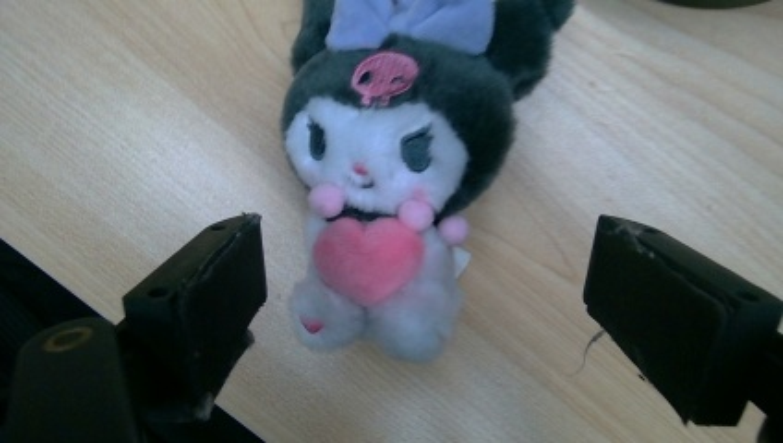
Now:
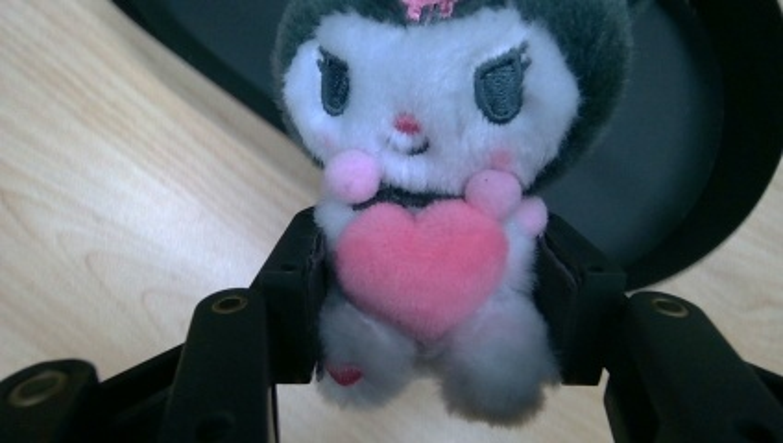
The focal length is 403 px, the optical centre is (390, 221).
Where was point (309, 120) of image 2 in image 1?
moved
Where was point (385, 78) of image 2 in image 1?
moved
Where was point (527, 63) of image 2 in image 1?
moved
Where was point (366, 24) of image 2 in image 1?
moved
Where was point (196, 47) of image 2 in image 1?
out of view
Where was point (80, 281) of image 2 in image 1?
out of view
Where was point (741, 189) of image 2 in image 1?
out of view
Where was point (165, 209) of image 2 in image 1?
out of view
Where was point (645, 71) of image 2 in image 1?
out of view
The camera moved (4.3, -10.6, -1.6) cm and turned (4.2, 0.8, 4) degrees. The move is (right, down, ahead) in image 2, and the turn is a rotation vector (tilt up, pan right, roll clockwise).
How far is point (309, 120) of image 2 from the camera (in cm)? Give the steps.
In image 1: it moved, so can't triangulate
Estimated depth ≈ 6.6 cm
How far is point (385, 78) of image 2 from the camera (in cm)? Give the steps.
In image 1: it moved, so can't triangulate
Estimated depth ≈ 5.8 cm
